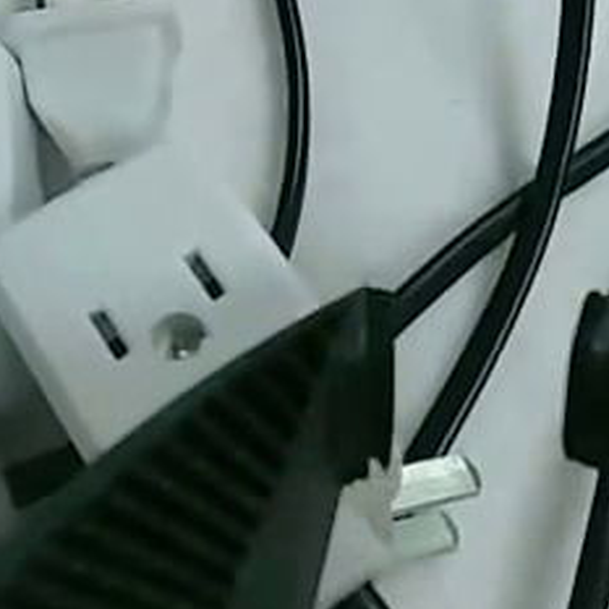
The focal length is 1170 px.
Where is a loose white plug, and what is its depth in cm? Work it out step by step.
Pixel: (100, 64)
Edges: (22, 72), (170, 13)
Apparent size = √((170 - 22)² + (72 - 13)²) = 159 px
Actual size ≈ 2.2 cm
Distance = focal length · actual size / apparent size = 1170 · 2.2 / 159 = 16.2 cm
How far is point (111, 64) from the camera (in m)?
0.17
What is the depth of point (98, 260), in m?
0.14
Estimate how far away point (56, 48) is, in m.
0.17
